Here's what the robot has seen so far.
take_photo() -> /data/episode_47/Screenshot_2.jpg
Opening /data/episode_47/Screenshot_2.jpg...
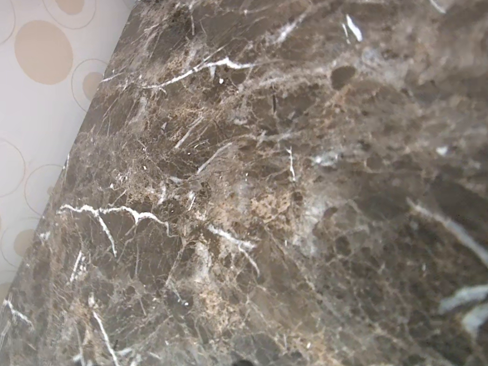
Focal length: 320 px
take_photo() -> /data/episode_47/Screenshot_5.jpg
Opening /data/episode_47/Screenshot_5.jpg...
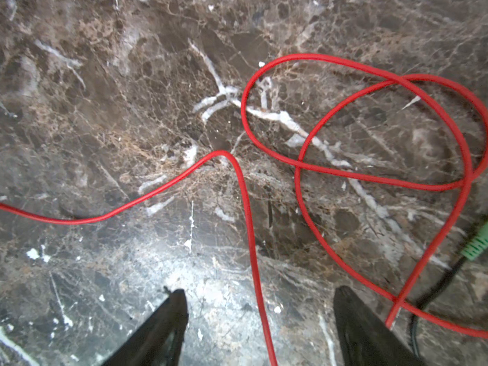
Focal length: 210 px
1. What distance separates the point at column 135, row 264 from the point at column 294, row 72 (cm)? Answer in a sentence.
Measured in 3D, the distance from the point at column 135, row 264 to the point at column 294, row 72 is 17.0 centimetres.
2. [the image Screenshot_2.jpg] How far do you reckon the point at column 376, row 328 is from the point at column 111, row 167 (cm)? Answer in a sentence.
The segment joining the point at column 376, row 328 and the point at column 111, row 167 has a length of 34.8 centimetres.
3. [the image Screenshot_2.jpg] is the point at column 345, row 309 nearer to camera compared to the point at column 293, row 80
Yes.
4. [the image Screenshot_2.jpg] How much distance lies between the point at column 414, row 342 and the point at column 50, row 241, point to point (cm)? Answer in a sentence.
Going straight from the point at column 414, row 342 to the point at column 50, row 241 covers 47.8 centimetres.
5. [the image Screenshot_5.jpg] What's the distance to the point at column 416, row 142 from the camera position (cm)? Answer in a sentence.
The image puts the point at column 416, row 142 at a depth of 11.8 centimetres.
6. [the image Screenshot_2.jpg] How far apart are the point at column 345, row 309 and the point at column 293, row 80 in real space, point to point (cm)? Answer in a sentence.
The point at column 345, row 309 and the point at column 293, row 80 sit about 15.7 centimetres from each other.
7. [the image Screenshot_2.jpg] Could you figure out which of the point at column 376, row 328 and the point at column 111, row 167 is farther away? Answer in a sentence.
In terms of distance to the camera, between the point at column 376, row 328 and the point at column 111, row 167 the larger belongs to the point at column 111, row 167.
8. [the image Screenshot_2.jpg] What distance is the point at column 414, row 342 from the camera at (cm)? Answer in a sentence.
Seen from the camera, the point at column 414, row 342 lies at a depth of 15.4 centimetres.
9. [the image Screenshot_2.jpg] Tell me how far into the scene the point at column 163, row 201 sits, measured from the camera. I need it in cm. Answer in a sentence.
Seen from the camera, the point at column 163, row 201 lies at a depth of 30.0 centimetres.
